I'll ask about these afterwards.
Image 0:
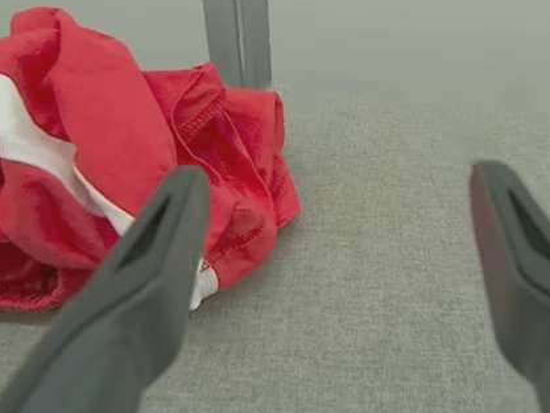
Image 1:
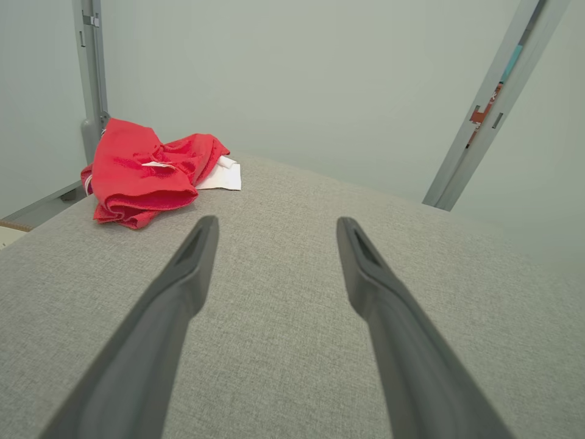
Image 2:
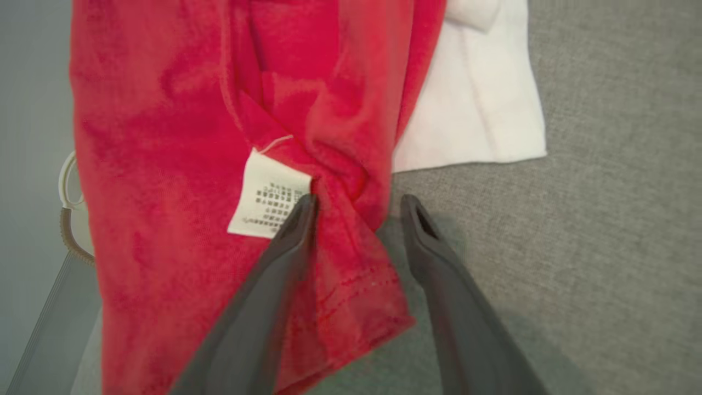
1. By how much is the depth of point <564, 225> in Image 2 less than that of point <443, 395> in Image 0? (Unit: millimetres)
158 mm
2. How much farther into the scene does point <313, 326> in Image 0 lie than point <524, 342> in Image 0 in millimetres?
189 mm
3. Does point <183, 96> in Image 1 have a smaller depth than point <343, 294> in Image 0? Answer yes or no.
no
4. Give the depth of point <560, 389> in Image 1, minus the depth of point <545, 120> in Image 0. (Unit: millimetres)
-185 mm
